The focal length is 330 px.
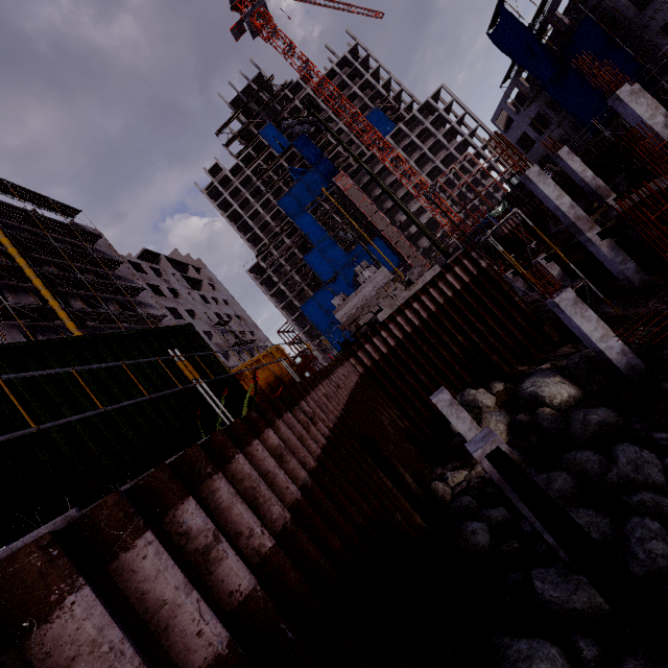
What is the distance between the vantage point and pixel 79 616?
5.56 feet

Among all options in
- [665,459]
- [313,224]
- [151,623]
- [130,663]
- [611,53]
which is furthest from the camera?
[313,224]

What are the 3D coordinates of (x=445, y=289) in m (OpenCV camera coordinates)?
(5.18, -2.07, 15.57)

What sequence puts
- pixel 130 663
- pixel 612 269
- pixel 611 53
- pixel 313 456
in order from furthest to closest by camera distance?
pixel 611 53
pixel 612 269
pixel 313 456
pixel 130 663

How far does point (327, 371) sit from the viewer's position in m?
10.6

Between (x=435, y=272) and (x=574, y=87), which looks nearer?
(x=435, y=272)

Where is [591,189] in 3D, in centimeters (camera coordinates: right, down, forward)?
(1517, -852, 1969)

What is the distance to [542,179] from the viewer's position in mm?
15273

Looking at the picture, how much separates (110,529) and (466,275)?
52.1 feet

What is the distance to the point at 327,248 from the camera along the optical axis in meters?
75.1

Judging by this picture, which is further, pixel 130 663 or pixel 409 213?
pixel 409 213

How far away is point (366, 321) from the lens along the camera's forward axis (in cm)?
1920

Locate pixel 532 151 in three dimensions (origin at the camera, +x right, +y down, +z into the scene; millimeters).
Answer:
(26305, -24096, 44188)

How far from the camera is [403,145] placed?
7462 cm

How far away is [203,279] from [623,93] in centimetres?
5975

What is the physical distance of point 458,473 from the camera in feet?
36.3

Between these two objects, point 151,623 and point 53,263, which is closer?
point 151,623

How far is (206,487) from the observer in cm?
311

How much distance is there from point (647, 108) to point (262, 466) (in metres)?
21.4

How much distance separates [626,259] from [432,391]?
33.9ft

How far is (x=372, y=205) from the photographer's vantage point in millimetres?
72562

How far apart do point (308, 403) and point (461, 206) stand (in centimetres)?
7335

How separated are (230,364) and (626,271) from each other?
44165mm
